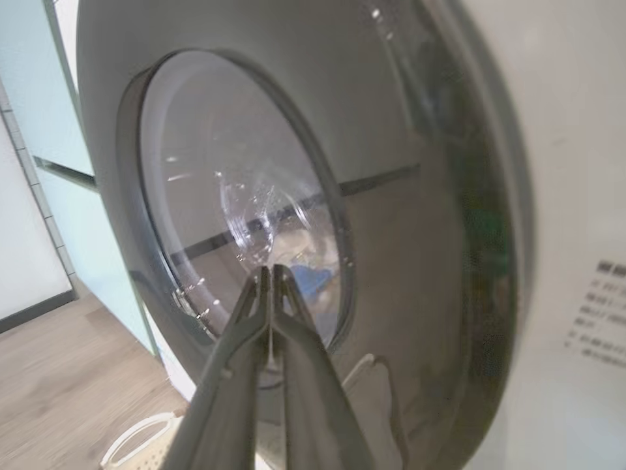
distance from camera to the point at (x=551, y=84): 0.11 m
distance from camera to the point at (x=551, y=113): 0.11 m
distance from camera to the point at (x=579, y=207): 0.12 m
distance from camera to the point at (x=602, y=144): 0.11 m
